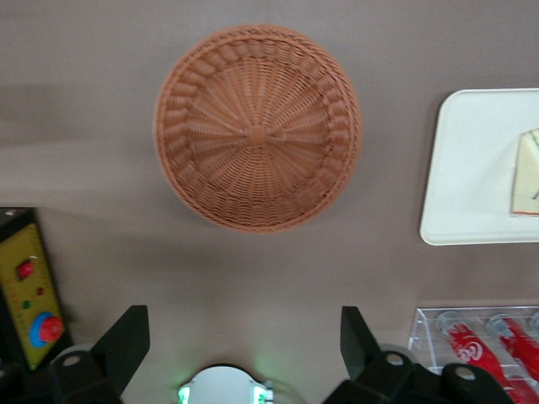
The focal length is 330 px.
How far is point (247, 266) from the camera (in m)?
0.60
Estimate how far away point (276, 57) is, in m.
0.45
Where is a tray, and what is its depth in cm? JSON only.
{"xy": [472, 186], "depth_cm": 55.4}
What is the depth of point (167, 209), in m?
0.56
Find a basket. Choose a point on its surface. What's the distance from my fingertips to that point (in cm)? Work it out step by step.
Where the fingertips would meet: pixel (247, 311), depth ≈ 16.3 cm
Basket: pixel (258, 126), depth ≈ 49.8 cm
Forward = object depth - fingertip depth = 49.8 - 16.3 = 33.5 cm
Right of the fingertips ≈ -0.9 cm
Down from the fingertips ≈ -17.4 cm
Distance = √(forward² + right² + down²) = √(33.5² + (-0.9)² + (-17.4)²) = 37.8 cm
